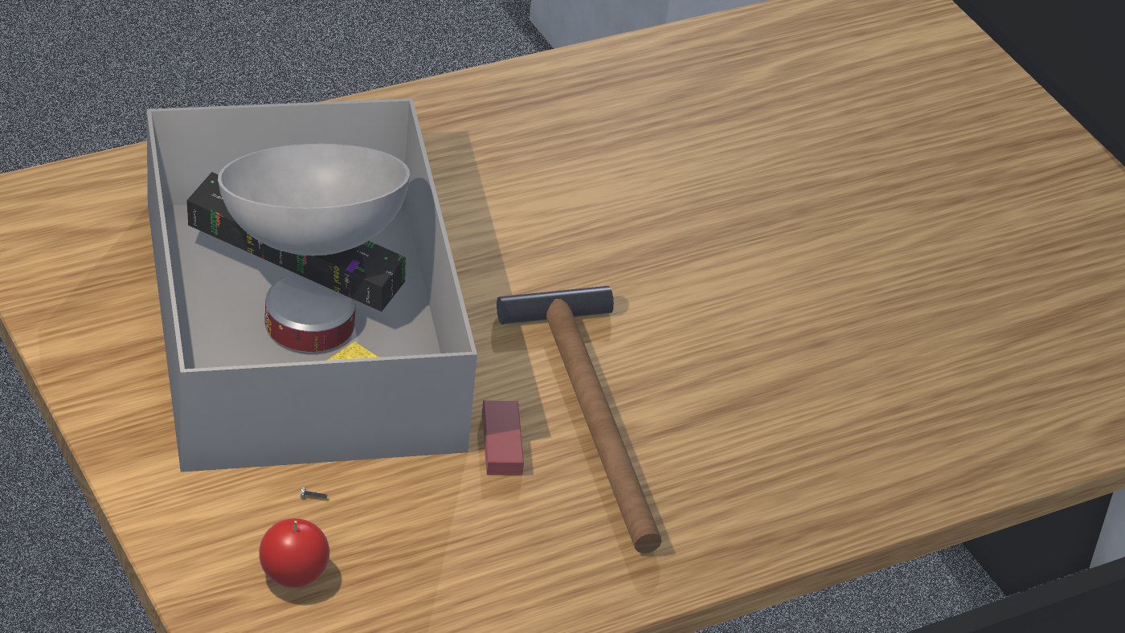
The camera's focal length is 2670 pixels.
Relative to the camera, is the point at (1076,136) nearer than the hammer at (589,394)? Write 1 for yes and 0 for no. 0
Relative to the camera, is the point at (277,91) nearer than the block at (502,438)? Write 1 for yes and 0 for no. 0
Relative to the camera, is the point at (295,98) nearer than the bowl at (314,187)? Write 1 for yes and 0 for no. 0
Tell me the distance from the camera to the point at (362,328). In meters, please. 2.54m
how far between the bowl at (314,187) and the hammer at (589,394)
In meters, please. 0.34m
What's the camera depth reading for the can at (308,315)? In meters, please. 2.50m
